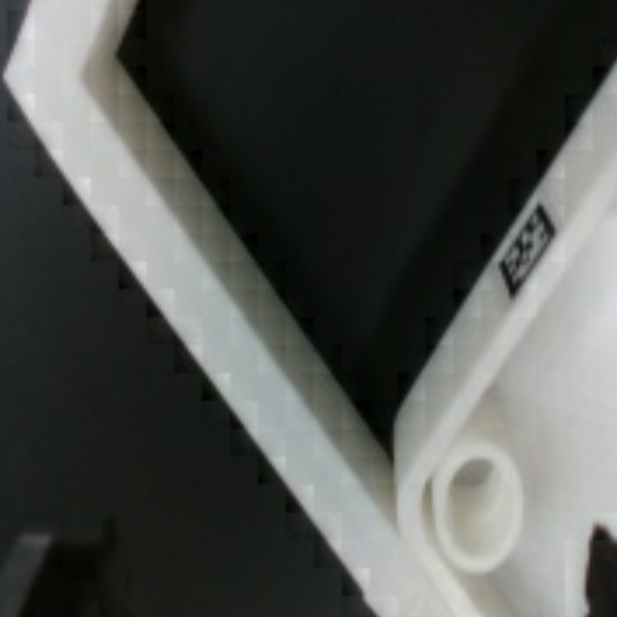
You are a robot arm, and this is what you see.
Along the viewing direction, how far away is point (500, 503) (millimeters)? 217 millimeters
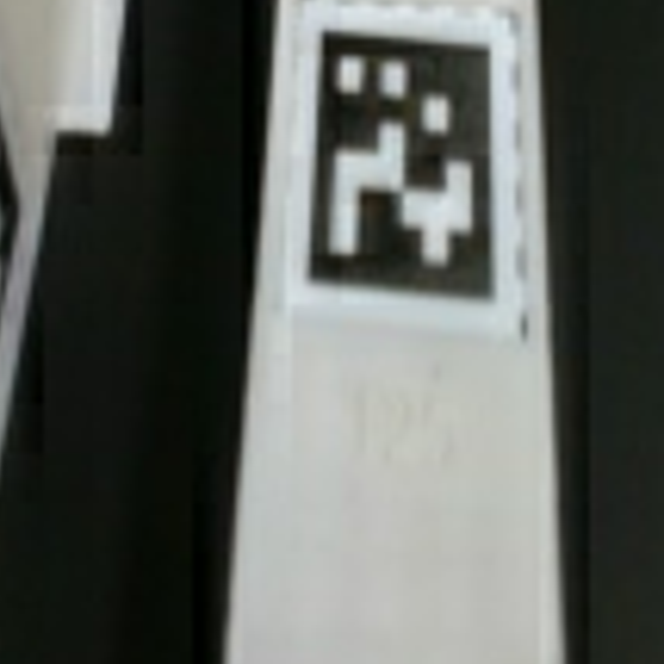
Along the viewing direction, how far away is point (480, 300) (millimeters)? 102 millimeters
